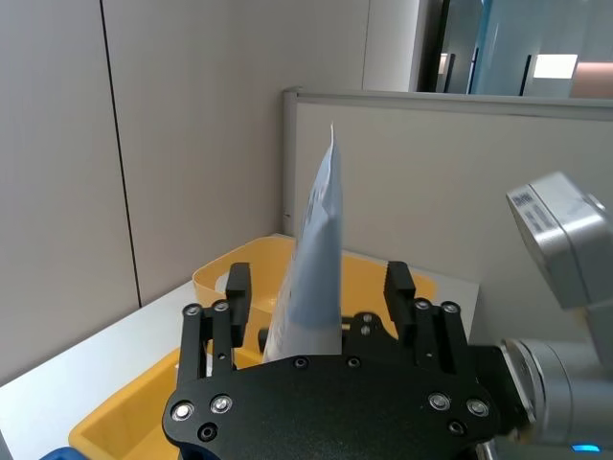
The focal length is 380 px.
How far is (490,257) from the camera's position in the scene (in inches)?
28.21

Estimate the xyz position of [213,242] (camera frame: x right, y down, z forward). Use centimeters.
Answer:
(-18.0, 2.4, 73.4)

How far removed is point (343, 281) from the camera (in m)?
0.589

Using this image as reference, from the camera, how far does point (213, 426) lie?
0.106 m

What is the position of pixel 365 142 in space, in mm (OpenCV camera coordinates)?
(123, -182, 776)

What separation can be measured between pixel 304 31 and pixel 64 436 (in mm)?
816

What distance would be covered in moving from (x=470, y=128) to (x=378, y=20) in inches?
25.99

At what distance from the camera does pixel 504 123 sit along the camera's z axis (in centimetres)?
64.0

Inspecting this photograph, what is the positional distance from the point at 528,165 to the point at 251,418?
0.689 meters

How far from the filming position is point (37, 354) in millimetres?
466

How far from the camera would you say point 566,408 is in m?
0.185

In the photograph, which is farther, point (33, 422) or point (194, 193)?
point (194, 193)

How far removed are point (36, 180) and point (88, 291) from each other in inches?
6.71

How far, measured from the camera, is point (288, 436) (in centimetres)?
9.8

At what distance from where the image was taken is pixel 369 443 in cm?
9.7

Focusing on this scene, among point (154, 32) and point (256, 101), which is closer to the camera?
point (154, 32)

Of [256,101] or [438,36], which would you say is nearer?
[256,101]

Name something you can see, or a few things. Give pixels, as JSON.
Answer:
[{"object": "tube", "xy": [316, 240]}]
